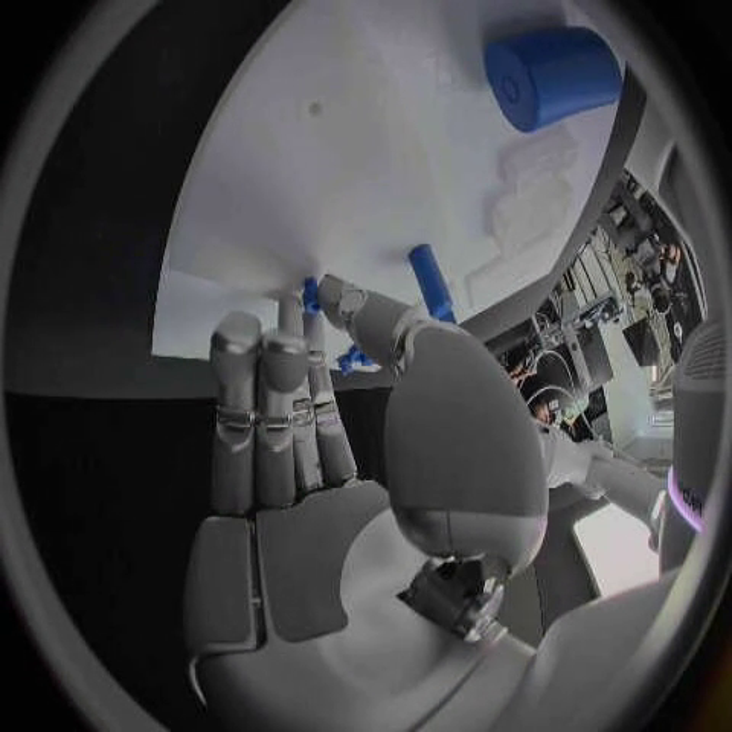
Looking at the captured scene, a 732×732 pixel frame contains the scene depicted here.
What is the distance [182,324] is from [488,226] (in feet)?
0.824

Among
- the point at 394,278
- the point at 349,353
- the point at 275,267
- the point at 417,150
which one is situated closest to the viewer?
the point at 417,150

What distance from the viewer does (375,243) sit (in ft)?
0.416

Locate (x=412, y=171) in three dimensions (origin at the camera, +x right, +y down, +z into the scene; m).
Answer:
(0.028, -0.082, 0.088)

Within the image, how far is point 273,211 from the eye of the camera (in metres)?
0.078

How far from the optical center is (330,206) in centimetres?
9.0

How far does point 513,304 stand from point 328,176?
446mm

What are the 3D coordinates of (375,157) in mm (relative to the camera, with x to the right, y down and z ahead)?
(7, -78, 77)

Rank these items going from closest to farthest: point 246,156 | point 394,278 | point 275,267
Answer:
1. point 246,156
2. point 275,267
3. point 394,278

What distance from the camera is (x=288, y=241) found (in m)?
0.096

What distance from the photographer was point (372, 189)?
92 millimetres

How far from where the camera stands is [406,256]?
0.149m

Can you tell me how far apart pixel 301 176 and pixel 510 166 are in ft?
0.429

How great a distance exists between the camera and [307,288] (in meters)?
0.117

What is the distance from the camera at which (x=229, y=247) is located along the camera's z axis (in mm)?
82

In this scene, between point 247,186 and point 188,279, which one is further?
point 188,279

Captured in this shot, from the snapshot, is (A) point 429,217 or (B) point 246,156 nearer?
(B) point 246,156

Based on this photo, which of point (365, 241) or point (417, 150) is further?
point (365, 241)

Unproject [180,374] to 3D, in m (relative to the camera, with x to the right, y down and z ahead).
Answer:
(-0.214, 0.009, 0.188)

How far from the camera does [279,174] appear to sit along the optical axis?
0.066 m

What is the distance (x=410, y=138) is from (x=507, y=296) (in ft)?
1.071

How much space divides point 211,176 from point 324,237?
0.064 m

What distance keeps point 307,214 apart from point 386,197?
44mm
